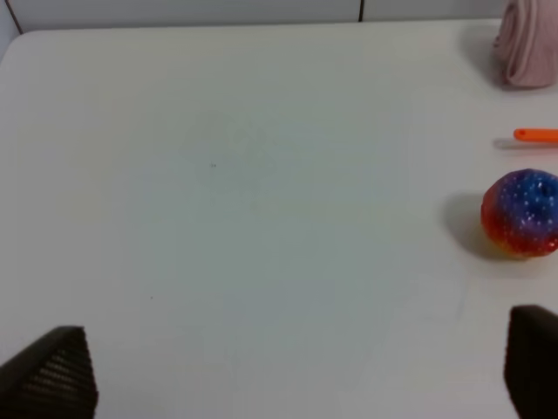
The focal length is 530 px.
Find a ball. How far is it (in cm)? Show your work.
Position in the image: (521, 212)
Opposite edges: (519, 170), (519, 256)
Apparent size = 256 - 170 = 86 px
True size: about 6.7 cm
Depth = focal length * true size / apparent size = 530 * 6.7 / 86 = 41.3 cm
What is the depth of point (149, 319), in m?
0.40
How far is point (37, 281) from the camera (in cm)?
41.3
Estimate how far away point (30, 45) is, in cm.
59.4
